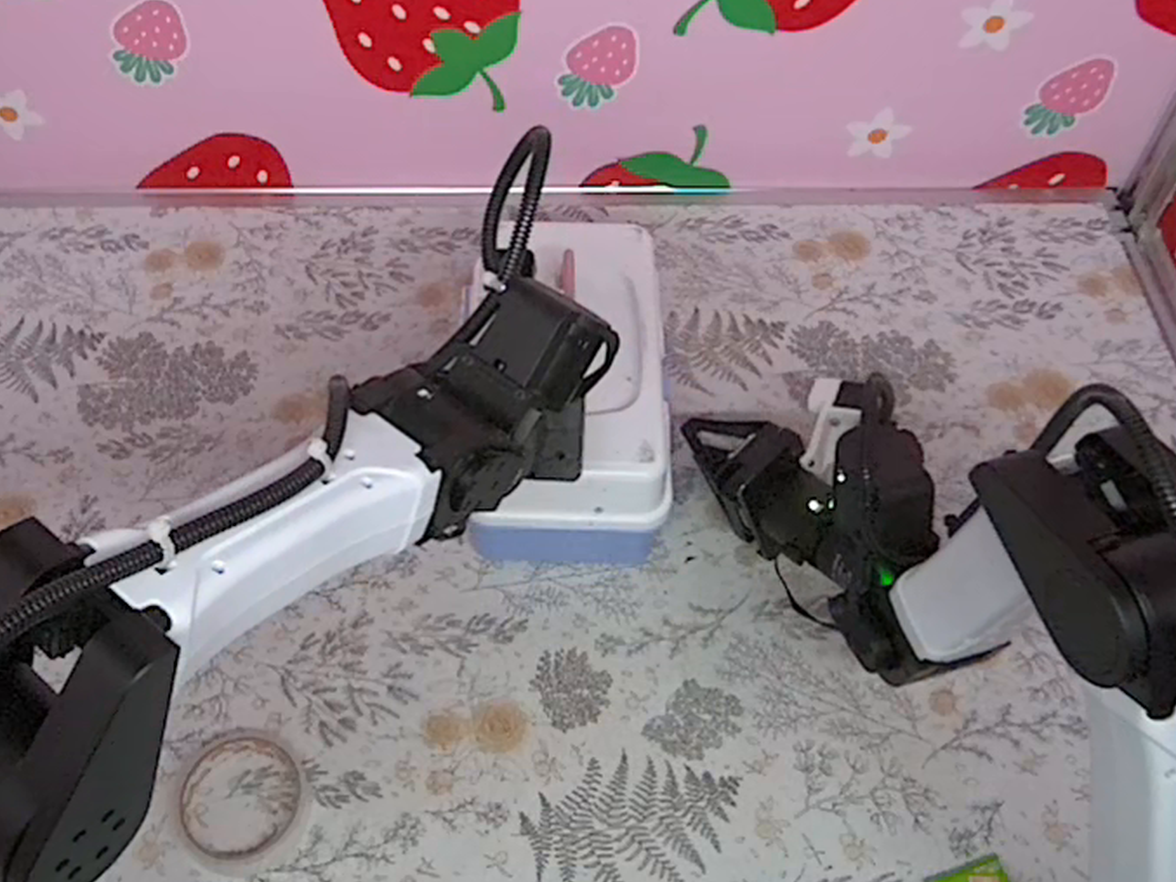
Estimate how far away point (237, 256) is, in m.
1.202
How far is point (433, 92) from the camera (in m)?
1.189
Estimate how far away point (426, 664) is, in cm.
94.1
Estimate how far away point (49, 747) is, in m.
0.477
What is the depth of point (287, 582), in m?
0.570
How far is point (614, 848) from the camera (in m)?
0.856
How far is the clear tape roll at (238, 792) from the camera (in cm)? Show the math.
Physical size ~ 8.3 cm
Edges: (238, 728), (238, 856)
Size in the image = 856 - 728 = 128 px
Focal length ~ 1270 px
Distance = focal length * physical size / size in the image = 1270 * 8.3 / 128 = 82.4 cm
